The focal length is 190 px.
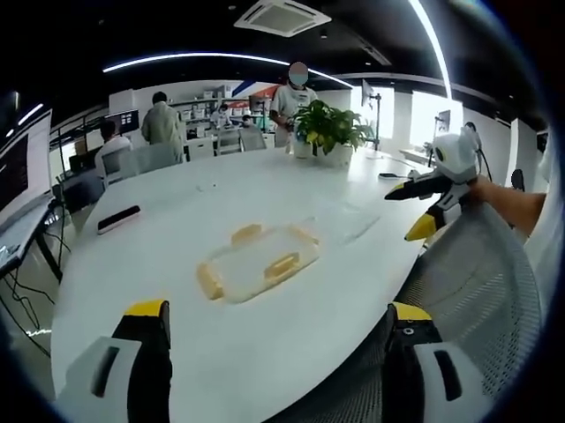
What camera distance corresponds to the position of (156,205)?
472 millimetres

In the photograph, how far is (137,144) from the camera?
2.982 meters

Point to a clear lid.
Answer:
[340, 226]

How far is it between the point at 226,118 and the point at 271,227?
17.236 ft

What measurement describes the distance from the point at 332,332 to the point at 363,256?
15.8 cm

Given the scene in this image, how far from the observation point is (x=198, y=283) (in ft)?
0.788

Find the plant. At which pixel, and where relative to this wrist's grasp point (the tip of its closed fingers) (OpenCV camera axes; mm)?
(328, 130), offset (226, -452, 652)

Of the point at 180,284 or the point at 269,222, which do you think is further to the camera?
the point at 269,222

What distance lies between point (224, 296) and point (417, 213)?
1.772 feet

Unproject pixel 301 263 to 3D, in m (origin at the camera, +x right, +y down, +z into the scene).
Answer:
(0.032, 0.071, 0.281)

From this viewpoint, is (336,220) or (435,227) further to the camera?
(336,220)

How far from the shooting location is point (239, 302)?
0.712 feet

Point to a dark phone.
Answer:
[117, 218]

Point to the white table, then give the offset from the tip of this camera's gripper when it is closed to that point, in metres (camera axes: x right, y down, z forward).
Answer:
(177, 238), offset (-0.206, -0.009, 0.210)

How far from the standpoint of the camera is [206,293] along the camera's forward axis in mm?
225

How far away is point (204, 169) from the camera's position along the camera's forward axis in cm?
83.1

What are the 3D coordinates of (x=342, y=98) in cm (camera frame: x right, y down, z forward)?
(210.5, -408.7, 517.9)

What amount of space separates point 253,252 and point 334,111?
2.616ft

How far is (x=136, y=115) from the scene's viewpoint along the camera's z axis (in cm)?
236.8

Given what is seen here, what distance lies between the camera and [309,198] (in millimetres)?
514

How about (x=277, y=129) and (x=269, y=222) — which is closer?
(x=269, y=222)
